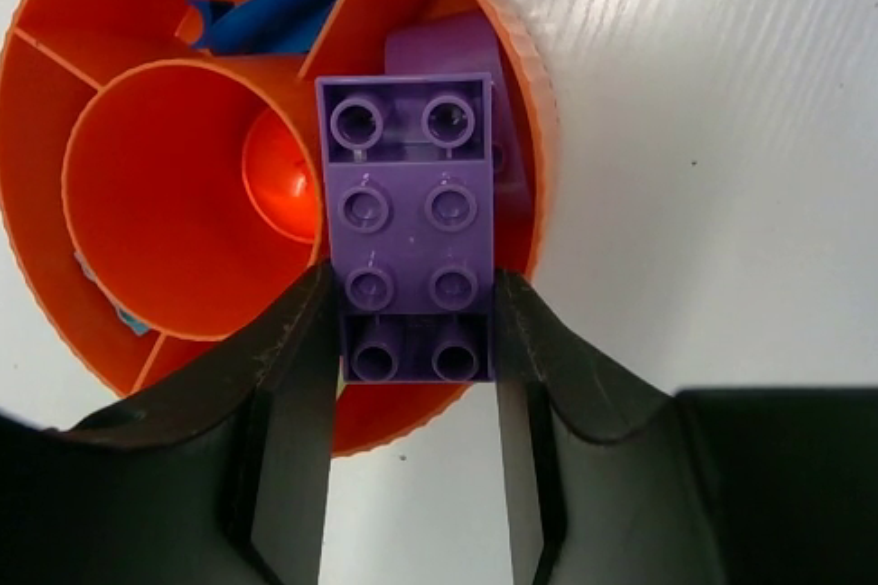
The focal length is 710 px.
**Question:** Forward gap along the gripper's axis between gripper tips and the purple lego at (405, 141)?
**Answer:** 1.1 centimeters more.

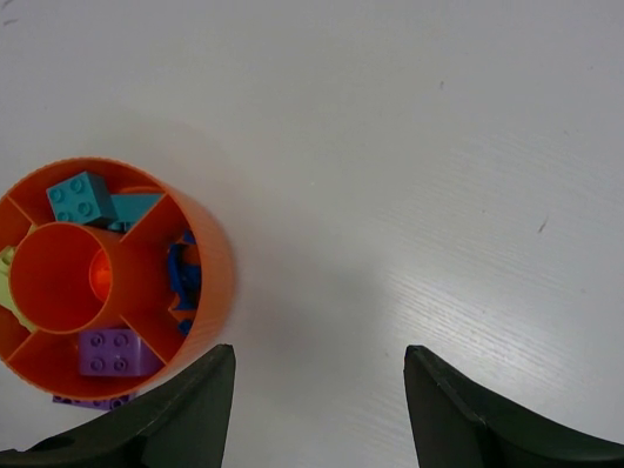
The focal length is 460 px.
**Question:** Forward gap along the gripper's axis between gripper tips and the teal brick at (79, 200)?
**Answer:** 15.1 centimeters more.

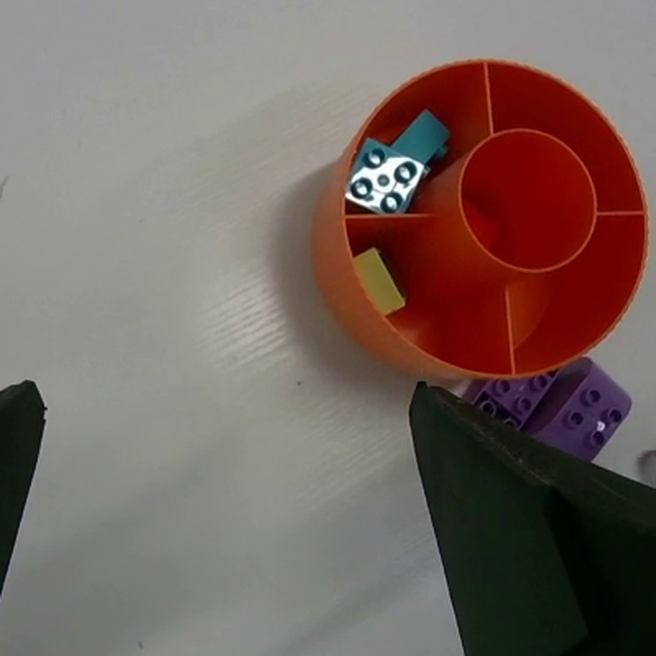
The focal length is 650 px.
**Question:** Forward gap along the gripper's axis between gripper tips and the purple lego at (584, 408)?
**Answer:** 10.3 centimeters more.

